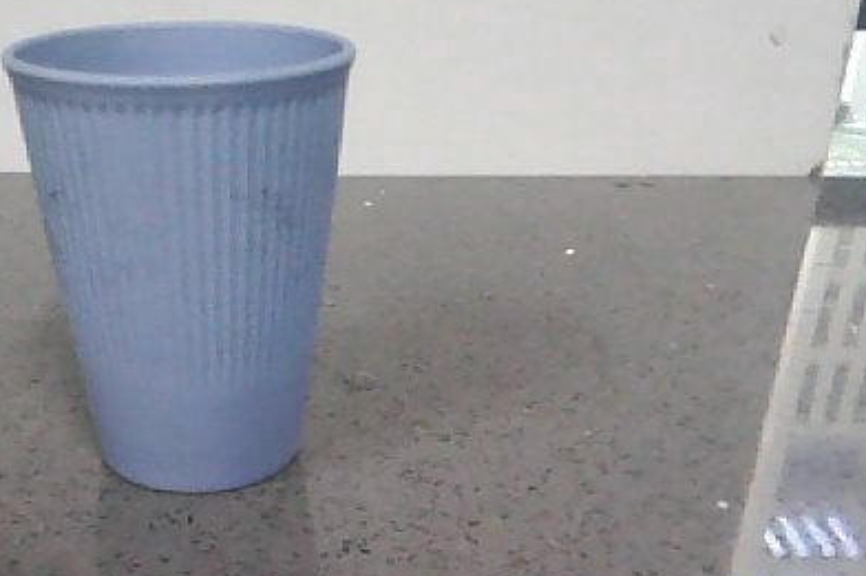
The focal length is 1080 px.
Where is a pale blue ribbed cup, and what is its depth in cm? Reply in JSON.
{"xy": [182, 137], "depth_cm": 22.6}
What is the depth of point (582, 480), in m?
0.290
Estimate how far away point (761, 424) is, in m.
0.318
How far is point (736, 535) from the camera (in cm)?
26.6
